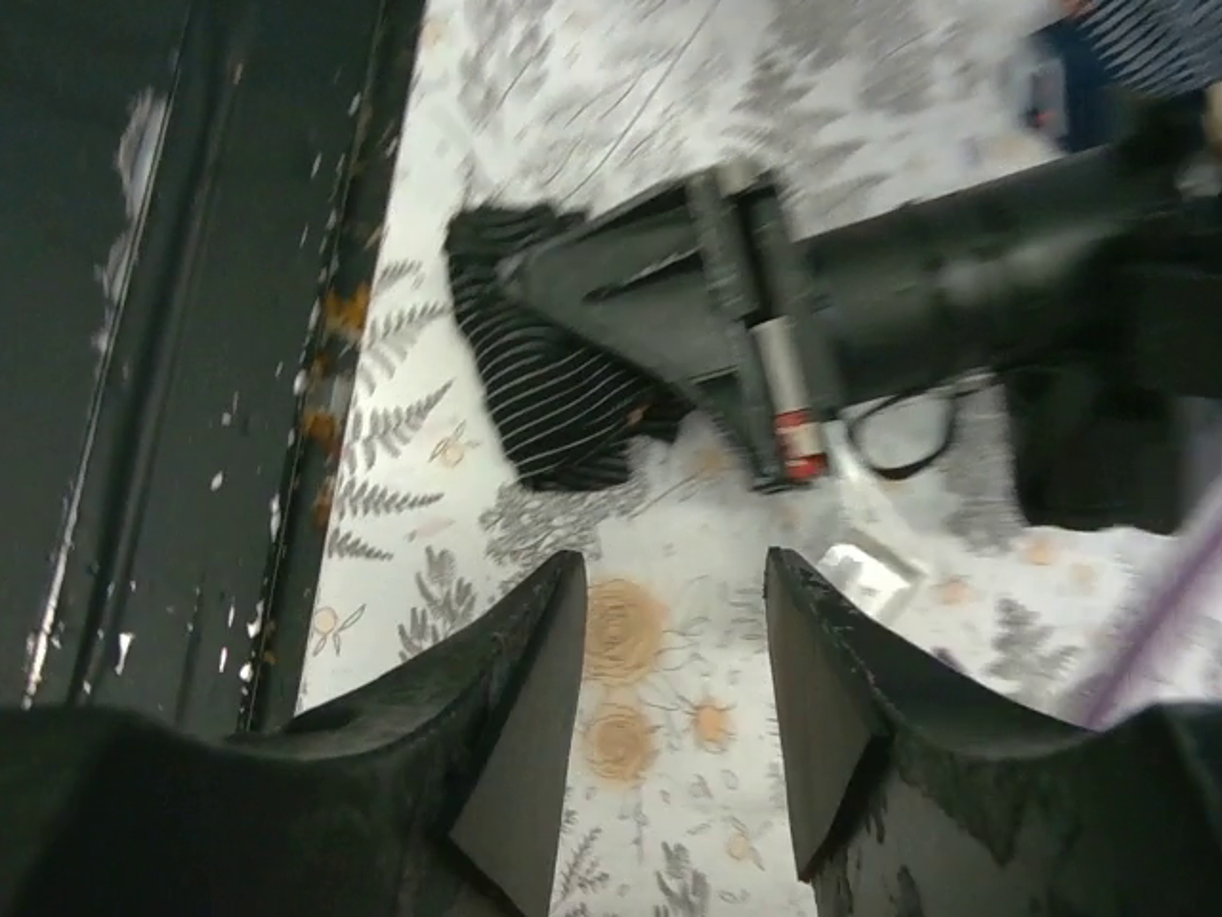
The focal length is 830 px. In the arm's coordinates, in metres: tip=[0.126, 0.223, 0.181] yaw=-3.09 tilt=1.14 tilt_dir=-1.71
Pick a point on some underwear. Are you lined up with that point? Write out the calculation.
Underwear: at (558, 409)
Where the gripper would land, going straight down: (508, 615)
Error right in the picture ≈ 0.008 m
Error up in the picture ≈ 0.069 m
Picture right, in the arm's axes = (cos(yaw), sin(yaw)) = (cos(-3.09), sin(-3.09)) = (-0.999, -0.052)
Picture up, in the arm's axes = (-sin(yaw), cos(yaw)) = (0.052, -0.999)
Move = error right × picture right + error up × picture up = 0.008 × (-0.999, -0.052) + 0.069 × (0.052, -0.999) = (-0.004, -0.069) m
Goal = tip + move = (0.126, 0.223) + (-0.004, -0.069) = (0.122, 0.154) m
Length of the move = √((-0.004)² + (-0.069)²) = 0.069 m
Lined up (within 0.02 m)? 0.069 ≥ 0.02, so no
